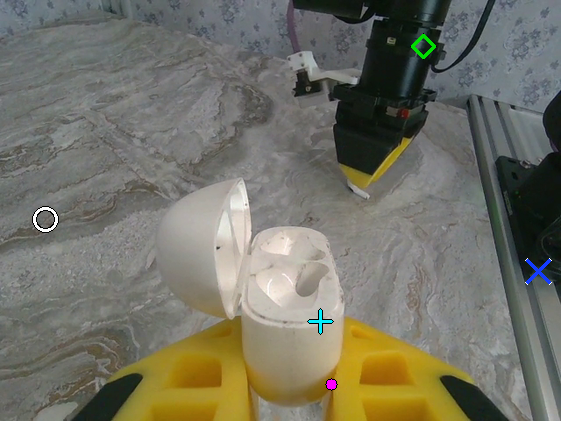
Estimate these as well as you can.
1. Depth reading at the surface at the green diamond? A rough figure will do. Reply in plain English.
The surface at the green diamond lies at roughly 0.28 meters from the camera.
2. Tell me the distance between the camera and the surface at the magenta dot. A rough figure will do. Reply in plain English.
The surface at the magenta dot sits 0.07 meters from the camera.
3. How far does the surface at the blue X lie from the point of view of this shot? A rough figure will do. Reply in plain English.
By my estimate, the surface at the blue X is 0.33 meters from the camera.
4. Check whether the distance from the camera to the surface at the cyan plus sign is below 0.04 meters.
no
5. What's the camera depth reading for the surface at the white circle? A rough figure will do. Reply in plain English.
The depth at the surface at the white circle is 0.29 meters.
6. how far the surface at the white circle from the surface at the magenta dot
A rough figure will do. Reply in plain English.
Taking depth into account, the surface at the white circle and the surface at the magenta dot are 0.31 meters apart.
